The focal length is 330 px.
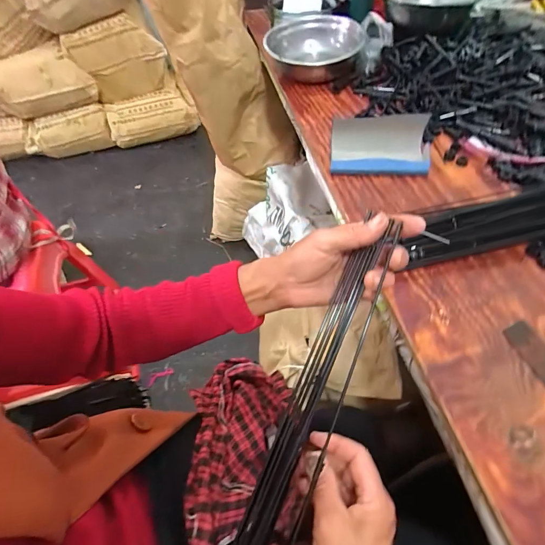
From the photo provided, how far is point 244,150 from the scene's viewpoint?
1190mm

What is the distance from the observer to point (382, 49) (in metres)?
0.764

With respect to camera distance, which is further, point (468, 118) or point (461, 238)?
point (468, 118)

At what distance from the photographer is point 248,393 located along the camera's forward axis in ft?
1.561

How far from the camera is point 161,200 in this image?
1.948 m

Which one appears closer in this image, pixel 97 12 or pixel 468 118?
pixel 468 118

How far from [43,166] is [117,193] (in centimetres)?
73.3

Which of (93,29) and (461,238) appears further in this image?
(93,29)

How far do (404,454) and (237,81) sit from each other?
3.797ft

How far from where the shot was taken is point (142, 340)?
37.1cm

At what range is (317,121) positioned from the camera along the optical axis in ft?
2.276

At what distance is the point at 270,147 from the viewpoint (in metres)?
1.187

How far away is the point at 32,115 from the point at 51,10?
56.8 cm

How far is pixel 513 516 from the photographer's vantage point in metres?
0.260

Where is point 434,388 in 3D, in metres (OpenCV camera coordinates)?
(0.171, 0.122, 0.333)

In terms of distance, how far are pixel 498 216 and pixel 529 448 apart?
0.921ft

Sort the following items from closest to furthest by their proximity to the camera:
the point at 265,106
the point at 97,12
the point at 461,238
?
the point at 461,238, the point at 265,106, the point at 97,12

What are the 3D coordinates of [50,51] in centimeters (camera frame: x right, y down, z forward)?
(-117.8, -117.3, 195.6)

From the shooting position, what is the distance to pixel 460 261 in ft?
1.419

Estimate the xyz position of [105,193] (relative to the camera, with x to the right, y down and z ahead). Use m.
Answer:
(-0.939, -0.435, 1.999)

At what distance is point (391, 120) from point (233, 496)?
0.611m

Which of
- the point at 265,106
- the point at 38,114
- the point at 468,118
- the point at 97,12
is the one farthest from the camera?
the point at 38,114

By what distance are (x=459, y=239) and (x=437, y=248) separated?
0.091 feet
